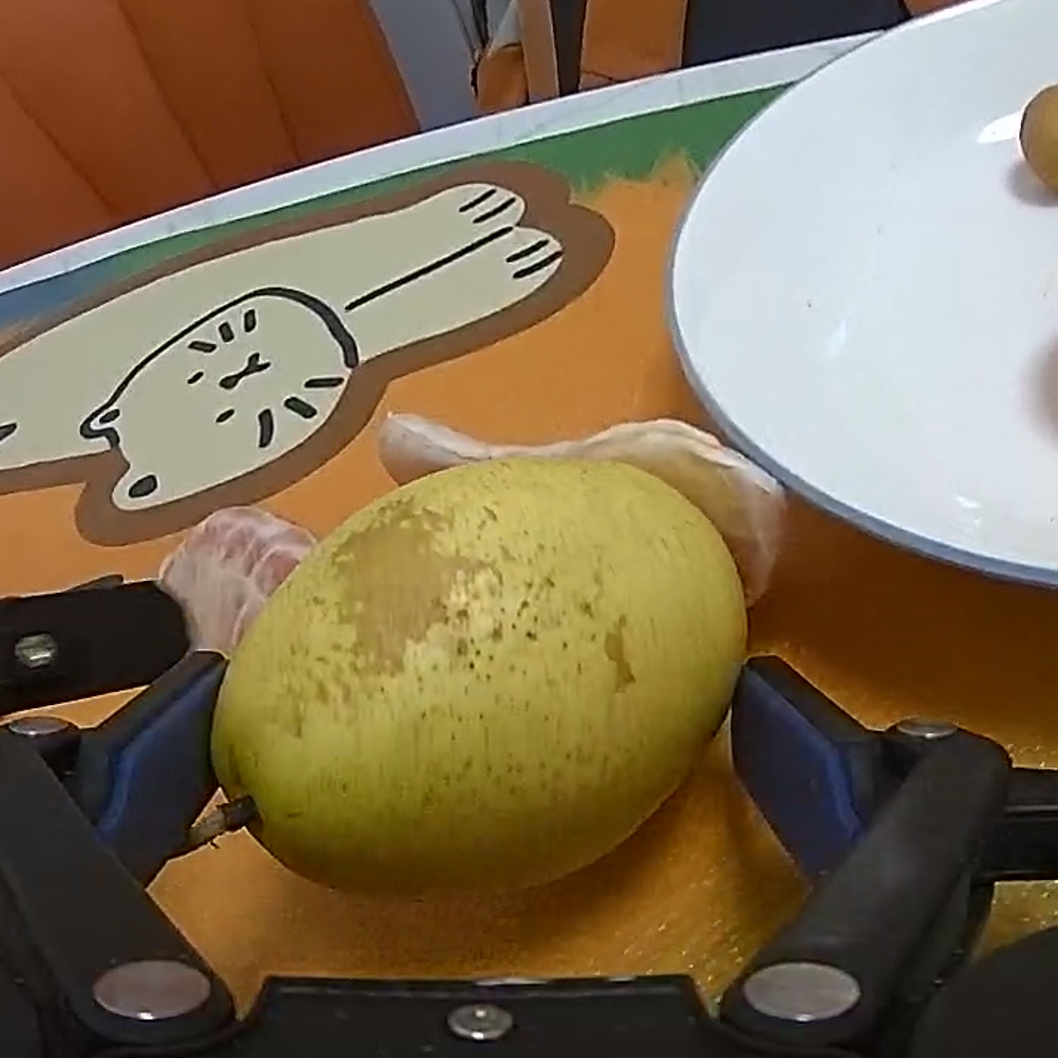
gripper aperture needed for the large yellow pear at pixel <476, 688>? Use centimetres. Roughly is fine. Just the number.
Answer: 7
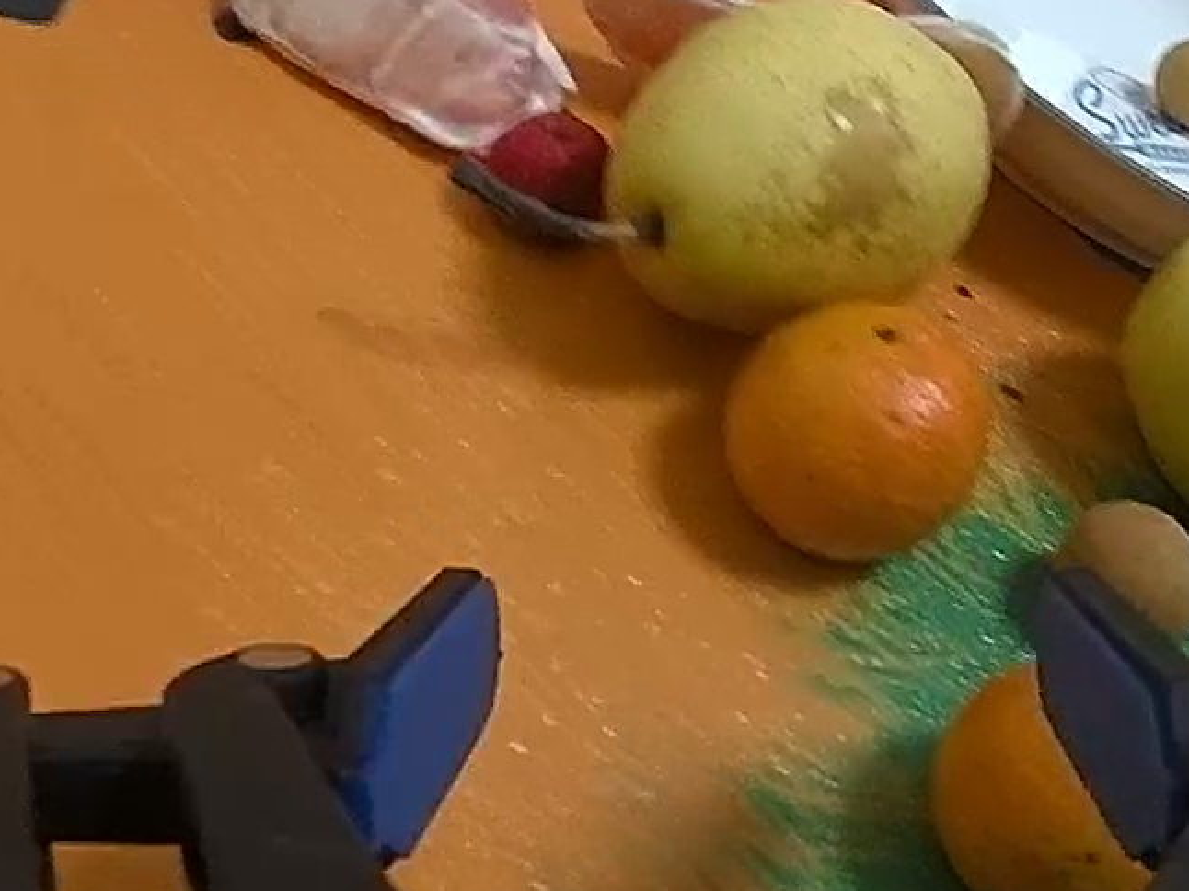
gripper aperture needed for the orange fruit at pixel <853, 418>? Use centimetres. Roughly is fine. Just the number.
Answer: 4
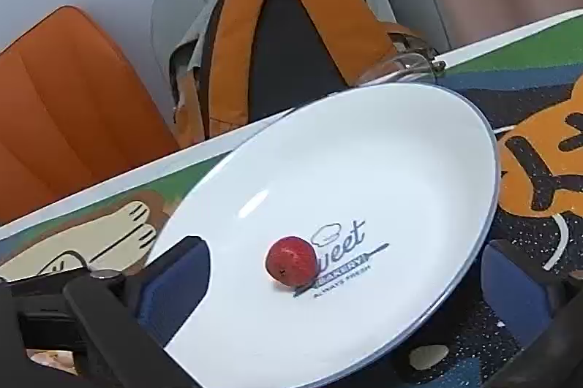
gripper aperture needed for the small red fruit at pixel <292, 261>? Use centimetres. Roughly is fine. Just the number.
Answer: 3
